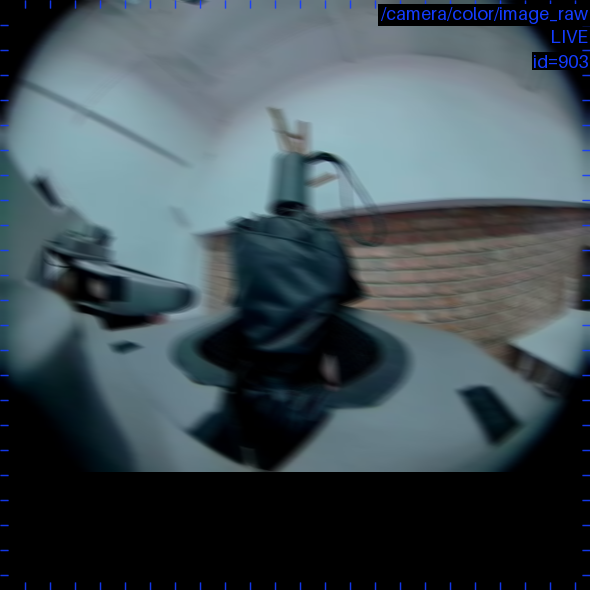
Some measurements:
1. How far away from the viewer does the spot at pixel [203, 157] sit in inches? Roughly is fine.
51 in
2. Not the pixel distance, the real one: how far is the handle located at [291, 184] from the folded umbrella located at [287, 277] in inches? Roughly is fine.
3 in
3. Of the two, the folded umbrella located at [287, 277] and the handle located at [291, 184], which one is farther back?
The handle
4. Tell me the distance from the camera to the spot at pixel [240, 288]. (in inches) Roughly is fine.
3 in
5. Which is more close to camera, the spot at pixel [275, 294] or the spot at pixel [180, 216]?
The spot at pixel [275, 294]
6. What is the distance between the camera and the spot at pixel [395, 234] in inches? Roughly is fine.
22 in
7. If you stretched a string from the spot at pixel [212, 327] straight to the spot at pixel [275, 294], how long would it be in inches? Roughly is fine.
2 in
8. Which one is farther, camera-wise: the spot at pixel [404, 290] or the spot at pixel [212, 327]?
The spot at pixel [404, 290]
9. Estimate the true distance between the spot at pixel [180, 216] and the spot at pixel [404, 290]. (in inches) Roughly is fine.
66 in
